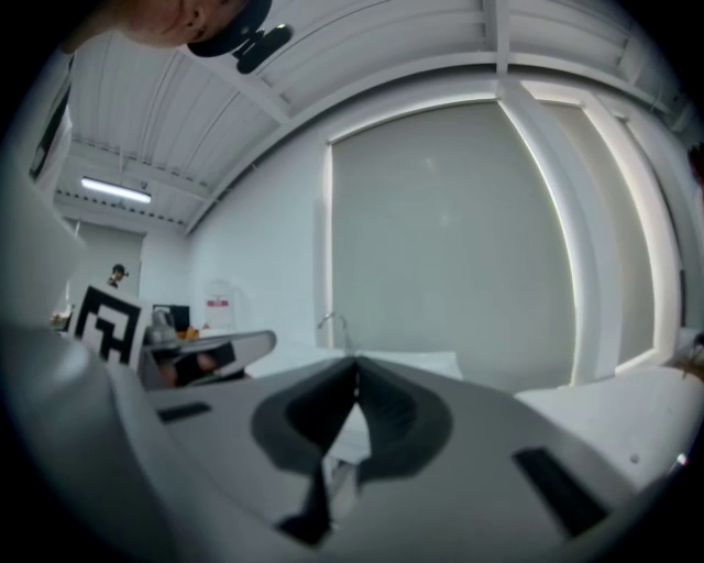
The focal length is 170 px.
Prompt: Compared with the point at (351, 141), is the point at (396, 294) closer to the camera? Return a boolean.
Response: true

Prompt: How far from the point at (351, 141) is the point at (266, 245)? (Unit: feet)
Response: approx. 3.8 feet

Prompt: Can you tell how far the point at (266, 295) is from the camera? (Unit: feet)
Response: approx. 4.0 feet

Prompt: Is the distance from the camera to the point at (371, 196) greater than the distance to the point at (283, 150)? Return a boolean.
Response: false

Prompt: Report the depth value at the point at (266, 245). (Unit: feet)
Response: approx. 4.2 feet

